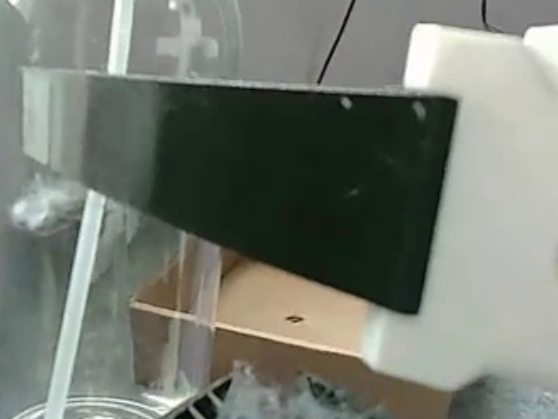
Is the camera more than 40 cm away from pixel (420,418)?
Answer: Nope
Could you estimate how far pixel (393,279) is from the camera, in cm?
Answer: That's 8.9 cm.
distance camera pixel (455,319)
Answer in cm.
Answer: Roughly 9.0 cm from the viewpoint.
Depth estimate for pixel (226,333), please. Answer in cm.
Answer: That's 33.1 cm.
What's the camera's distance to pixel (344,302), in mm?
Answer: Pixel (344,302) sits about 460 mm away.
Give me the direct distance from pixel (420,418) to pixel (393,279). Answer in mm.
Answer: Approximately 247 mm.
